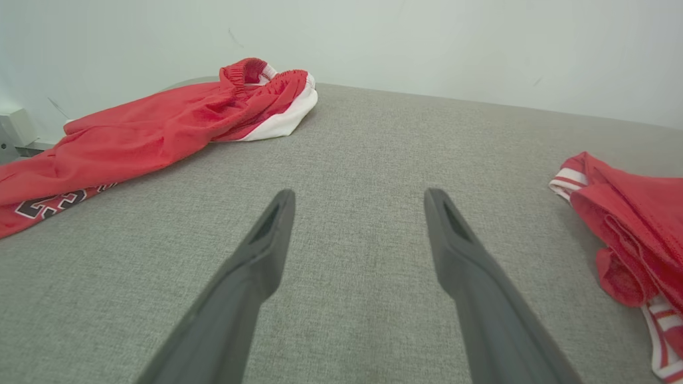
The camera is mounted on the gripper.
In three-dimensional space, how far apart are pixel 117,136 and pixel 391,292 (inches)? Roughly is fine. Close to 10 inches.
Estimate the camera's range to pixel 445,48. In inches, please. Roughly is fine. Estimated at 23 inches.
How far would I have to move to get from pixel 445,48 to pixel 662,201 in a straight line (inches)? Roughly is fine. The distance is about 18 inches.
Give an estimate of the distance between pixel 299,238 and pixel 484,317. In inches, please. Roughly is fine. Just about 7 inches.
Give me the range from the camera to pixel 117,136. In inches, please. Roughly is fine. Estimated at 11 inches.
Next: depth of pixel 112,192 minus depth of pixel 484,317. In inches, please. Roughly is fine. by 7 inches
